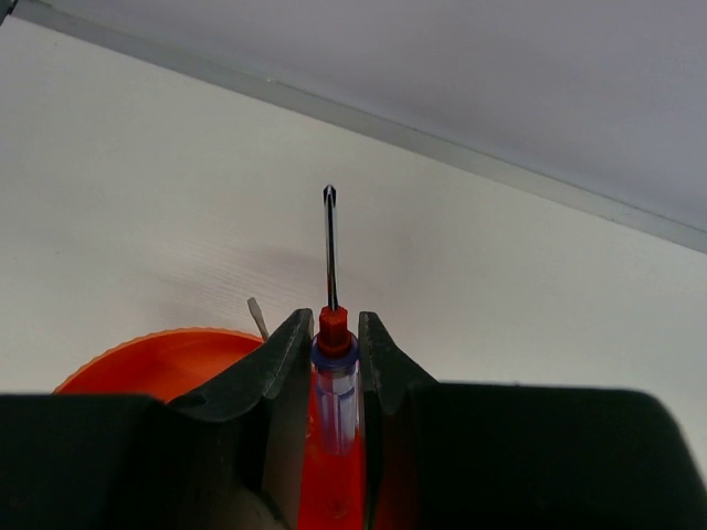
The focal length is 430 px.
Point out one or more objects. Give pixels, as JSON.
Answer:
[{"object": "screwdriver", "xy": [330, 247]}, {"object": "tub", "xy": [155, 359]}]

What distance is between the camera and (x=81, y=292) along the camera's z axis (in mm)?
265

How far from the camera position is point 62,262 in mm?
267

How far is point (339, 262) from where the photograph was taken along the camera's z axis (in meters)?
0.29

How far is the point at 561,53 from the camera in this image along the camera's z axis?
0.715 ft

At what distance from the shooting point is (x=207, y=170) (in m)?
0.29

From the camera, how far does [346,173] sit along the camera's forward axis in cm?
30.0

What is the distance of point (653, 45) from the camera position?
20.0 cm

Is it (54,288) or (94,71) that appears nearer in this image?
(54,288)

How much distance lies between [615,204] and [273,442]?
0.34 m

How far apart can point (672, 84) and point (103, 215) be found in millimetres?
332

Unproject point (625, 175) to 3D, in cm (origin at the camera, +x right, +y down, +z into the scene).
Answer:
(19.3, -6.7, 29.8)

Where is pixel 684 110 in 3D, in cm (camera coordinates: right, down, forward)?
(18.1, -8.7, 23.0)

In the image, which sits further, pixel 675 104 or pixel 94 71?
pixel 94 71

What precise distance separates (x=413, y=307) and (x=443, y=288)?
2.5 centimetres

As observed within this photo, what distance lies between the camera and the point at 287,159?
29.6cm

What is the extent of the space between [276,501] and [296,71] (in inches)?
11.16
